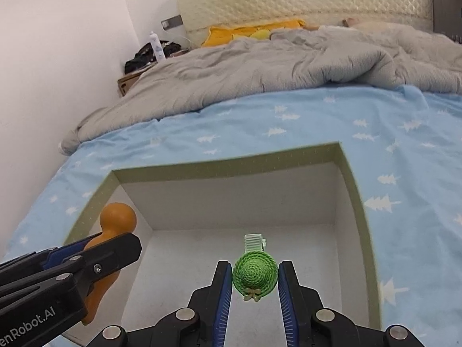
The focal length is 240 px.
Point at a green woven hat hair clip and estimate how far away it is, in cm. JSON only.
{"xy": [255, 274], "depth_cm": 11.9}
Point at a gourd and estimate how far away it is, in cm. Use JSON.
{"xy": [116, 220], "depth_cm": 14.7}
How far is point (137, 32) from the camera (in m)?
1.402
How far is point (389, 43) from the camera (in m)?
0.695
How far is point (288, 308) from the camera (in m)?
0.089
